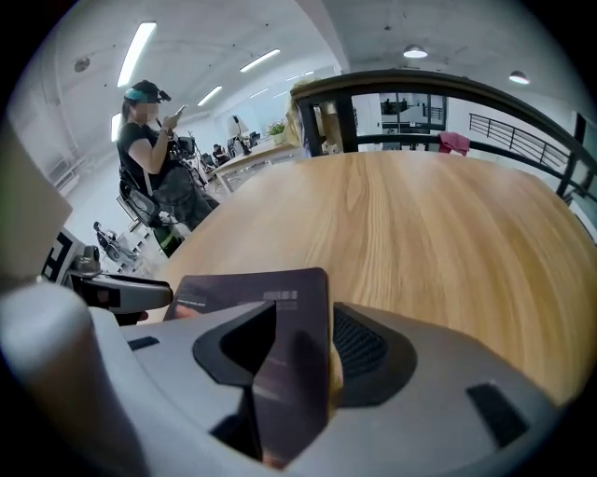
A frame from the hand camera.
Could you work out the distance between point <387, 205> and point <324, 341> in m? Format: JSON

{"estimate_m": 0.193}

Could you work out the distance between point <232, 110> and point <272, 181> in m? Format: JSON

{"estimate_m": 6.012}

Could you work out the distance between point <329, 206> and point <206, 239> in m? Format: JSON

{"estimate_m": 0.250}

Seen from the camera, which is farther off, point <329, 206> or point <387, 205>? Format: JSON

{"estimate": "point <329, 206>"}

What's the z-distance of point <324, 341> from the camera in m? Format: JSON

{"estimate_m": 0.095}

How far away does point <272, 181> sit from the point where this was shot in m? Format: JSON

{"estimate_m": 0.382}

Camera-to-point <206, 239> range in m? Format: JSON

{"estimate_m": 0.255}

